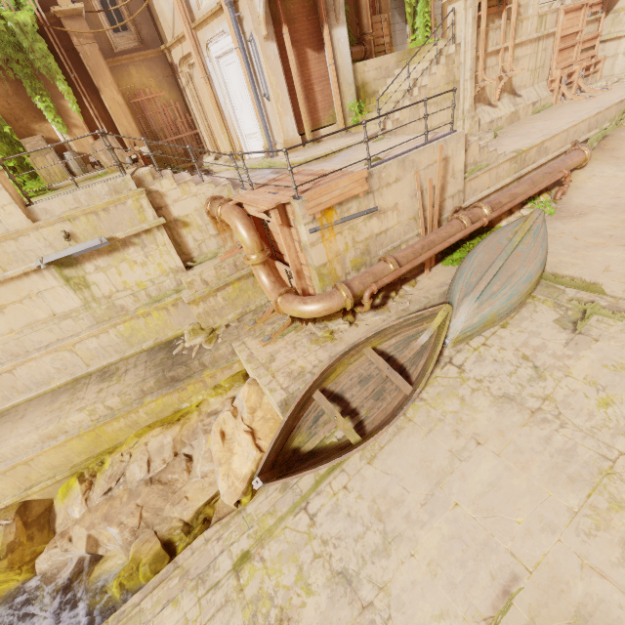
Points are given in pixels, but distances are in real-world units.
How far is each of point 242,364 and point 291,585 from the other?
5.16 metres

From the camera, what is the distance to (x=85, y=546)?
7.63 metres

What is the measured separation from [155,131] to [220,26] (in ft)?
17.3

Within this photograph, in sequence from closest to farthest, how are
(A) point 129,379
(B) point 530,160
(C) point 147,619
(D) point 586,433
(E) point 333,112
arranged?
(D) point 586,433 < (C) point 147,619 < (A) point 129,379 < (B) point 530,160 < (E) point 333,112

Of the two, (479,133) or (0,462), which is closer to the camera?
(0,462)

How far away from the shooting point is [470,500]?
207 inches

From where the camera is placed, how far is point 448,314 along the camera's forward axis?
7.02 meters

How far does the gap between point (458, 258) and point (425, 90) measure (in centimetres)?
627

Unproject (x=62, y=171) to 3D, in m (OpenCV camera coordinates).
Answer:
(-8.82, -4.97, 11.01)

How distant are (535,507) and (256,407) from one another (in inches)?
222

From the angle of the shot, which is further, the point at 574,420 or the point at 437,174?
the point at 437,174

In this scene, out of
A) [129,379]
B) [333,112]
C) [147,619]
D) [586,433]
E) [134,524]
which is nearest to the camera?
[586,433]

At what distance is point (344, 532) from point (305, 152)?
10.9 metres

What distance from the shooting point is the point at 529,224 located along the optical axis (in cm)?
802

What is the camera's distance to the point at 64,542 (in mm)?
7812

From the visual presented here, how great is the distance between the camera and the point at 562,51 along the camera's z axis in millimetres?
14008

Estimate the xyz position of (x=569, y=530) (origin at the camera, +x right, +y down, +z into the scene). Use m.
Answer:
(3.74, 3.18, 4.55)

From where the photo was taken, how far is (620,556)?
13.7ft

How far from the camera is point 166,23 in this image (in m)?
12.3

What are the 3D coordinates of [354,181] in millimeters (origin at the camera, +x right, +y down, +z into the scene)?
(928, -2936, 6984)

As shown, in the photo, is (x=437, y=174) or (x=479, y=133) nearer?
(x=437, y=174)

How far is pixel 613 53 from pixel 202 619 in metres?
26.1

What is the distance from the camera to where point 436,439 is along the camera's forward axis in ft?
20.2
